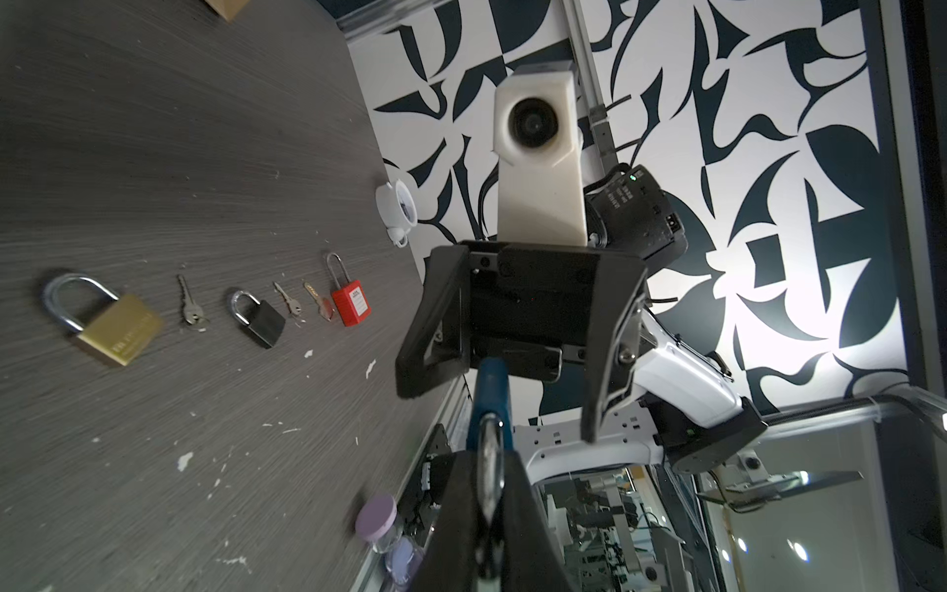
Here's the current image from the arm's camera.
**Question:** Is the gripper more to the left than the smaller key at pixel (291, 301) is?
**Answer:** No

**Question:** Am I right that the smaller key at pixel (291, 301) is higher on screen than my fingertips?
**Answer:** Yes

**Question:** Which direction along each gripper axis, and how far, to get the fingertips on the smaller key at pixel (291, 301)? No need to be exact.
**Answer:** Left 20 cm / down 8 cm / forward 24 cm

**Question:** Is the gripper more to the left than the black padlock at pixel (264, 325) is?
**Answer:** No

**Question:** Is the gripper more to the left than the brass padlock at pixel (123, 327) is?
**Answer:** No

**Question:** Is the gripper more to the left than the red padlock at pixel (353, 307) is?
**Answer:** No

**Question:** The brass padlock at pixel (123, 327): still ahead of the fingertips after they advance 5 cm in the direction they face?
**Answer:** Yes

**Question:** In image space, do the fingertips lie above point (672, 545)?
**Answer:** Yes

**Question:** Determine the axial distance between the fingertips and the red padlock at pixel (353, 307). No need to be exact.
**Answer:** About 30 cm

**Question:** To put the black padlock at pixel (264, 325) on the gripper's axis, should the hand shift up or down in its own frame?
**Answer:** Down

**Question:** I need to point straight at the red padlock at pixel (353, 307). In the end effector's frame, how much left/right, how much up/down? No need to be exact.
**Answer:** Left 16 cm / down 12 cm

